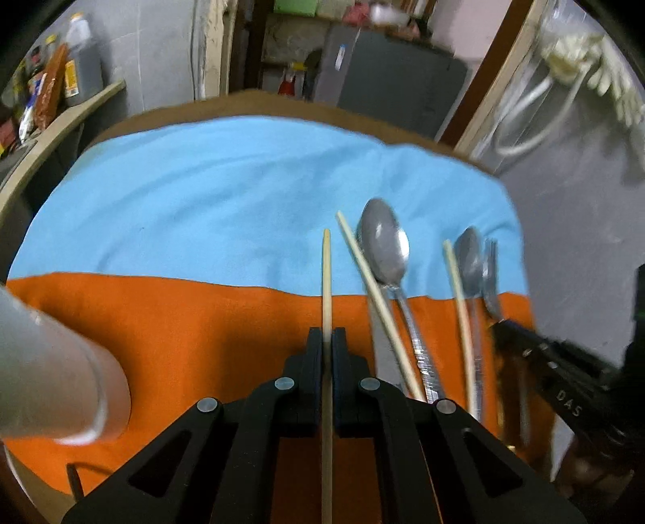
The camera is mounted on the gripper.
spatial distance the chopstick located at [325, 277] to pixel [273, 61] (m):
1.780
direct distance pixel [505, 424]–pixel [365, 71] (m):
0.984
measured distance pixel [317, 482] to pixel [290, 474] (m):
0.014
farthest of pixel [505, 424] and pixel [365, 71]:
pixel [365, 71]
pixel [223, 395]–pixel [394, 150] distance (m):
0.228
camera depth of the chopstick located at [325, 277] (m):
0.140
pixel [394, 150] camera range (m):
0.203
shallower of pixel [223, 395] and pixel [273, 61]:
pixel [223, 395]
